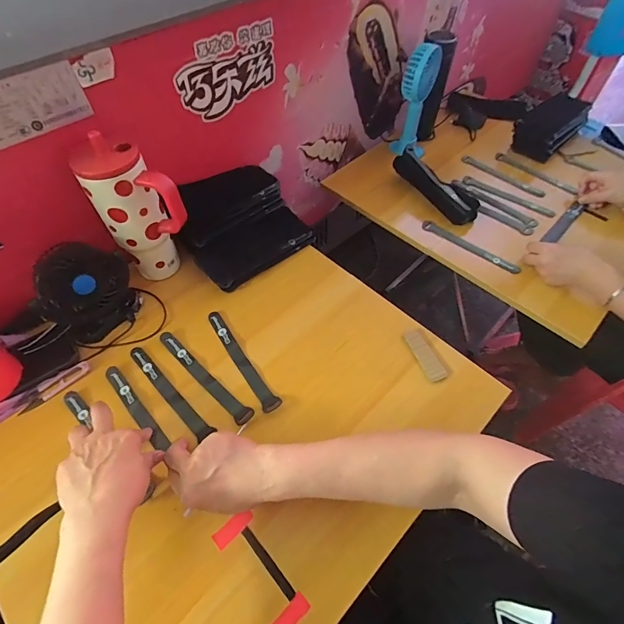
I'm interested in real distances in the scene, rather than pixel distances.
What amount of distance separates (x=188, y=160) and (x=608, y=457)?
129.7 centimetres

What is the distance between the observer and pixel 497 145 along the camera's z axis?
2.891ft

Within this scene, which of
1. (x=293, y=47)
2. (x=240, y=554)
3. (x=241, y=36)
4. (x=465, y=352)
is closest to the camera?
(x=240, y=554)

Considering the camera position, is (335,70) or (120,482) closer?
(120,482)

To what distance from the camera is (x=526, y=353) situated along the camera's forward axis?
1.020 meters

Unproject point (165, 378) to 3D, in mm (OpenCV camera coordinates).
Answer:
(-210, 95, 532)

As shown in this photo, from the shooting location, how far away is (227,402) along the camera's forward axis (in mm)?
507

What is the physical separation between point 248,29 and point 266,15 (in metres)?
0.039

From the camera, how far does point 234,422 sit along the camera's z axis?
490mm

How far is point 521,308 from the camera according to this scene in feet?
2.177

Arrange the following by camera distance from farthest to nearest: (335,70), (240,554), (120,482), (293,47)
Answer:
(335,70)
(293,47)
(240,554)
(120,482)

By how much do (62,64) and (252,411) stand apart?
0.476 meters

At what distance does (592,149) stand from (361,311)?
0.785m

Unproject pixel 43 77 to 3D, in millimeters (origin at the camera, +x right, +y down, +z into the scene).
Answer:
(-310, -271, 429)

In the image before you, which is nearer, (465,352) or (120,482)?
(120,482)

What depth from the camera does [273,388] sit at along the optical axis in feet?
1.706

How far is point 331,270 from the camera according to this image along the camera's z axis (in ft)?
2.046

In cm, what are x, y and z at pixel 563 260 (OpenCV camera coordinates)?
(43.4, -8.9, 64.1)

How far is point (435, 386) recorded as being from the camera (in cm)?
52.1

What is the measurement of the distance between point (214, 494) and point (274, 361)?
206 mm

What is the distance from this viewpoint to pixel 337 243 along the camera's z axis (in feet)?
3.733

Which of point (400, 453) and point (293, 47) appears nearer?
point (400, 453)

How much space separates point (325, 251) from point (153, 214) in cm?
70.0
